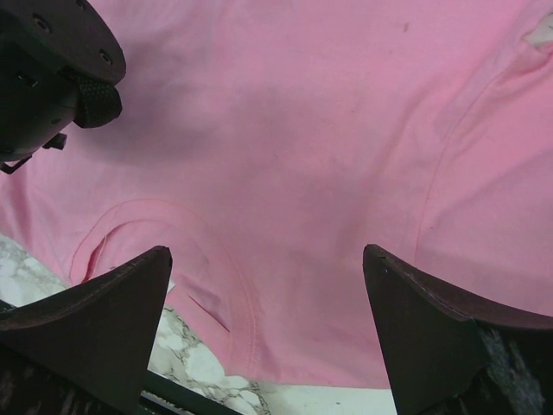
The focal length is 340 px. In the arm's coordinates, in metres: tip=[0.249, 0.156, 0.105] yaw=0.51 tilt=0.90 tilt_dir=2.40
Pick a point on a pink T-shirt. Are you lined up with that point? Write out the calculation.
Pink T-shirt: at (289, 134)
Where the gripper would land if it went straight down: (318, 234)
Error right in the image ≈ -0.020 m
Error up in the image ≈ 0.069 m
Image right, in the arm's axes = (cos(yaw), sin(yaw)) = (cos(0.51), sin(0.51)) = (0.873, 0.488)
Image up, in the arm's axes = (-sin(yaw), cos(yaw)) = (-0.488, 0.873)
Move = error right × image right + error up × image up = -0.020 × (0.873, 0.488) + 0.069 × (-0.488, 0.873) = (-0.051, 0.050) m
Goal = tip + move = (0.249, 0.156) + (-0.051, 0.050) = (0.198, 0.206) m
Distance to move = √((-0.051)² + 0.050²) = 0.071 m
Lined up (within 0.02 m)? 0.071 ≥ 0.02, so no
